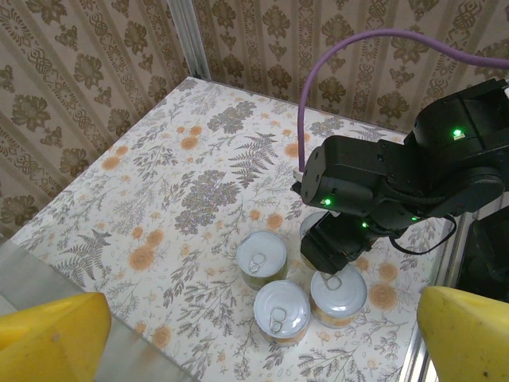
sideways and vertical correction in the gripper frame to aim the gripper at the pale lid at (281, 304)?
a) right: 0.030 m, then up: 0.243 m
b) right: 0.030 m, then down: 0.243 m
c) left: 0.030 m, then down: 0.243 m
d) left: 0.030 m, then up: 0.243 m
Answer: b)
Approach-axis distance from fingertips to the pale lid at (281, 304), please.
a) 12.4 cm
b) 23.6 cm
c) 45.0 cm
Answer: b)
